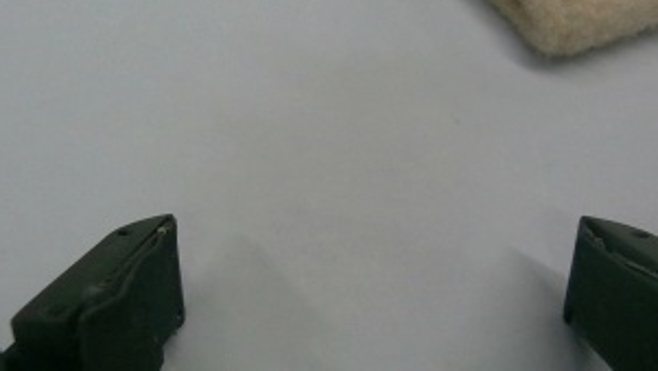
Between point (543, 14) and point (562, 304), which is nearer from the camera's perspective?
point (562, 304)

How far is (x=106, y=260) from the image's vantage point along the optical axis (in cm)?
7.2

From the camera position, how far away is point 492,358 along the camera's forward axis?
0.10m

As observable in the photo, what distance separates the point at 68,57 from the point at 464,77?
0.12 metres

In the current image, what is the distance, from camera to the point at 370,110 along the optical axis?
0.13m

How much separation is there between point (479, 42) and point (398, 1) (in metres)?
0.03

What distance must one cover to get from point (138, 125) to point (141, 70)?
2.0 cm

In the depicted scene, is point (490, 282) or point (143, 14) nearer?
point (490, 282)

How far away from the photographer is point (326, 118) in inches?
5.07

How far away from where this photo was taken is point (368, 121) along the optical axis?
0.13 metres

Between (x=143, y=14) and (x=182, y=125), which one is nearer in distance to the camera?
(x=182, y=125)

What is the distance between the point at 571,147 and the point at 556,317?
1.85 inches

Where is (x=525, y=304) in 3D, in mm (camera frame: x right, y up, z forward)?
(43, -26, 102)

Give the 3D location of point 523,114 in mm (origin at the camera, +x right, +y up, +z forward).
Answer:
(53, 19, 129)

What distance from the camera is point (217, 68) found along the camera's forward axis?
13.9 cm

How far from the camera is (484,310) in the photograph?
10.1 cm

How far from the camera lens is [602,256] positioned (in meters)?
0.08

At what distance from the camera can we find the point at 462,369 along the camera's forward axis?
0.311 ft

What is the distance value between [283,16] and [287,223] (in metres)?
0.07

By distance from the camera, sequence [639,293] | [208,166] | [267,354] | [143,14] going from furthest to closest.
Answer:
[143,14] > [208,166] > [267,354] > [639,293]

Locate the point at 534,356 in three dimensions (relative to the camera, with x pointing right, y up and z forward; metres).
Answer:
(0.043, -0.036, 0.096)

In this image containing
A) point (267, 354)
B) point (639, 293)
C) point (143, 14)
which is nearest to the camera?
point (639, 293)

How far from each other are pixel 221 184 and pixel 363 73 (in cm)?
5.2
